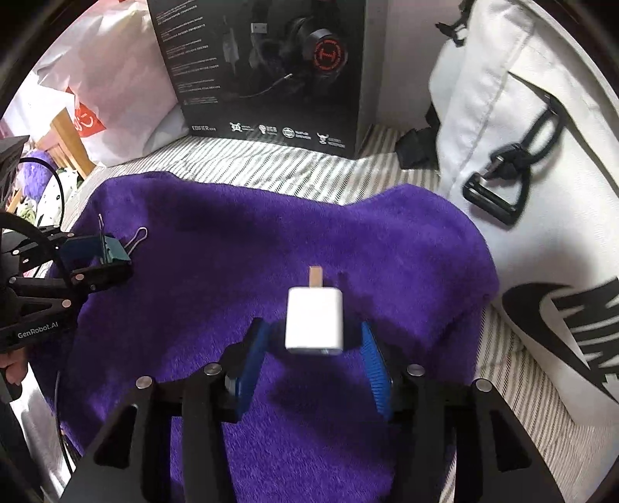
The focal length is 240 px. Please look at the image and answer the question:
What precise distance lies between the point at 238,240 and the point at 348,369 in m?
0.104

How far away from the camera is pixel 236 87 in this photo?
16.7 centimetres

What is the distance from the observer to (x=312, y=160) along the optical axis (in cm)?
20.5

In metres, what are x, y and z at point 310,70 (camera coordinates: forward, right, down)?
(0.137, -0.003, -0.145)

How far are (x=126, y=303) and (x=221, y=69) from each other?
0.705ft

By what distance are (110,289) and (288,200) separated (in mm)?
165

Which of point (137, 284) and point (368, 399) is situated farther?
point (137, 284)

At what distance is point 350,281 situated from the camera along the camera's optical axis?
135mm

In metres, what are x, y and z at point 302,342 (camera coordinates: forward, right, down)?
(0.100, -0.005, 0.035)

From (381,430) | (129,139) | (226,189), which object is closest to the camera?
(381,430)

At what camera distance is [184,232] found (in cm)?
16.0

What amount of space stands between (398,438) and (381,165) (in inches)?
8.35

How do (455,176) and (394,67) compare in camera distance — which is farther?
(394,67)

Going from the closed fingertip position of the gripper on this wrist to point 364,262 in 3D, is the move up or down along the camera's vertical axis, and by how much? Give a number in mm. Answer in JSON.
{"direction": "up", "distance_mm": 37}

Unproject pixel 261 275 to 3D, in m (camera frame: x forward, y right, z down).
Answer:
(0.143, -0.033, 0.007)

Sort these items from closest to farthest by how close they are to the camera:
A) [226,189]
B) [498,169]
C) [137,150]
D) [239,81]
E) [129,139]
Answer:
[498,169] < [226,189] < [239,81] < [129,139] < [137,150]

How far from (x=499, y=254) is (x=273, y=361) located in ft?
0.440

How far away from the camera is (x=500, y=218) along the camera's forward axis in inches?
3.37

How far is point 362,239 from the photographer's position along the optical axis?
126 millimetres

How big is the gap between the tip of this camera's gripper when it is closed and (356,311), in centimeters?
2.4

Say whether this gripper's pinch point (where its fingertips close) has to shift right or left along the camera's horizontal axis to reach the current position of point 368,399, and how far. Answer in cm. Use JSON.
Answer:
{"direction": "right", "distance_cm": 2.7}

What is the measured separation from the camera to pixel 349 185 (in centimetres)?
18.9

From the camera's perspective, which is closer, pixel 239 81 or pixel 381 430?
pixel 381 430

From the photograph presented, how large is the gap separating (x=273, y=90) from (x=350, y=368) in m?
0.215

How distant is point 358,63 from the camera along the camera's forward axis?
120 mm

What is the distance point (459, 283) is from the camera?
0.103 meters

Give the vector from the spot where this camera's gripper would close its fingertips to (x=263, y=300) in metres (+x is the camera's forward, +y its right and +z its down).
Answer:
(0.007, -0.031, -0.015)
